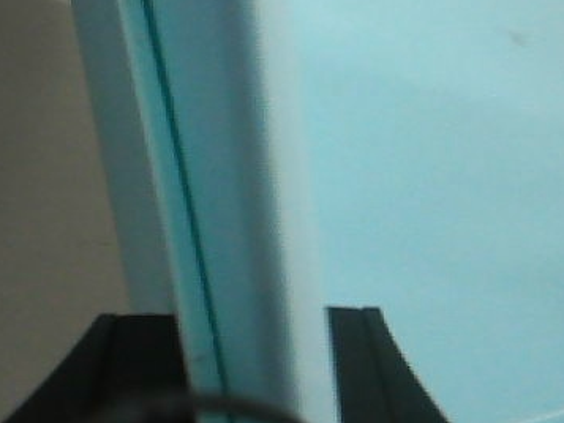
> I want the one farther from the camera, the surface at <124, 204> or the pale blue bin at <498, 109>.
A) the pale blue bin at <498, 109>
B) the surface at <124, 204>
A
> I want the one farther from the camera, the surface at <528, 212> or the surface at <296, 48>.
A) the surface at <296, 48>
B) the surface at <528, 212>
B
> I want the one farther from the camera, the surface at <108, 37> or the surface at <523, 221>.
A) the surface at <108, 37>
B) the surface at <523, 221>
B
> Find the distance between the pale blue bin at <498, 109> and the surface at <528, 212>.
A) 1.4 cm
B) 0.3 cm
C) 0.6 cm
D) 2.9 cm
D
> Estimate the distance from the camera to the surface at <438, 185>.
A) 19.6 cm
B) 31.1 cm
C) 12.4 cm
A
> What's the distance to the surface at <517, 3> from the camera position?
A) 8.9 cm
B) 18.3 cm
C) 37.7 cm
B
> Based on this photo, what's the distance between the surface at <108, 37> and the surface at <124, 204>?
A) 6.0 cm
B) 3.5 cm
B
